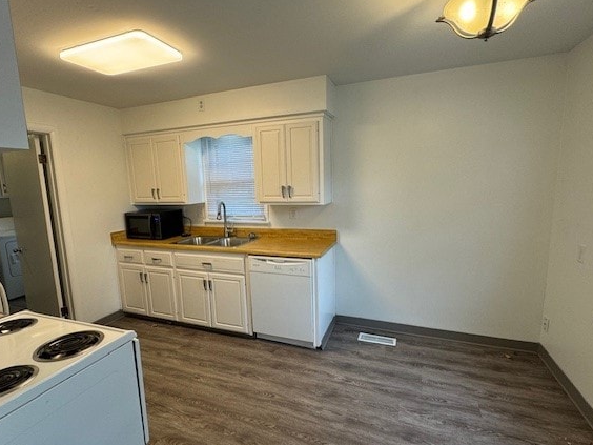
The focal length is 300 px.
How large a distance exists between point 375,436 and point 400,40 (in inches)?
100

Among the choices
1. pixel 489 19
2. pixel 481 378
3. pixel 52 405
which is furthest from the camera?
pixel 481 378

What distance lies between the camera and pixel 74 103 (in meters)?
3.04

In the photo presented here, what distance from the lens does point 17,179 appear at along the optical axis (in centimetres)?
306

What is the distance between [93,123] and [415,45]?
10.7 ft

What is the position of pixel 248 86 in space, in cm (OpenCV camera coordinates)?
(-47, -132, 290)

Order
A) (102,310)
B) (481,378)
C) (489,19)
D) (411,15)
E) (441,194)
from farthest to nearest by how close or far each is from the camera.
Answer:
(102,310) > (441,194) > (481,378) > (411,15) > (489,19)

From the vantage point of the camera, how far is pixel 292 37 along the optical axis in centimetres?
195

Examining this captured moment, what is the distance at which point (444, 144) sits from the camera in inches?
107

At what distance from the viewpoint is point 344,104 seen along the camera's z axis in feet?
9.77

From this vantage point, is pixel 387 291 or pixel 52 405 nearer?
pixel 52 405

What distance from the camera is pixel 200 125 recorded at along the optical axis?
3.18 metres

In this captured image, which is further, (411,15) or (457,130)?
(457,130)

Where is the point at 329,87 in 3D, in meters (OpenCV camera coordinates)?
(0.30, -1.24, 2.77)

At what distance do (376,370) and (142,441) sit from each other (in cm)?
179

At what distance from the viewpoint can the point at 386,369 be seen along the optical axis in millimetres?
2469

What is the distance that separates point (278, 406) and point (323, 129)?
2291 millimetres

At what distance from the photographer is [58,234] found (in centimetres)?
298

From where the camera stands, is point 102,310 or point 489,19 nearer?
point 489,19

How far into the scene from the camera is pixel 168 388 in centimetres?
226

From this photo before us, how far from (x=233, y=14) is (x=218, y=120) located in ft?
4.88

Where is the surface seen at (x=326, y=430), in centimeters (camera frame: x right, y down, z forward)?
(19, 130, 186)

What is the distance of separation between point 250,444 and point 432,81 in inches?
122
